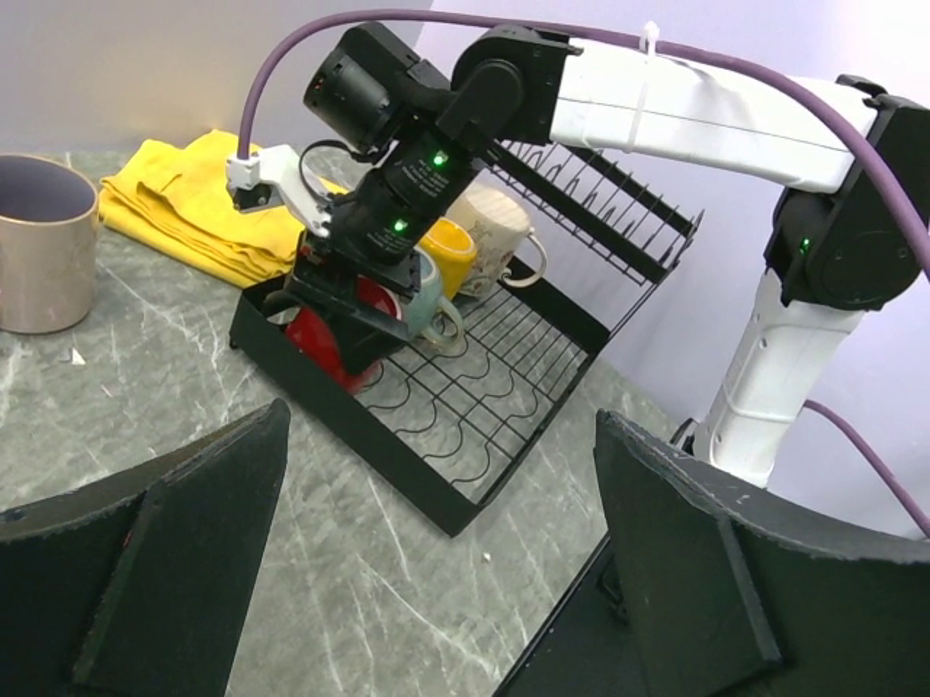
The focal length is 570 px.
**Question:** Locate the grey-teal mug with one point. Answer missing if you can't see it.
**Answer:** column 432, row 295

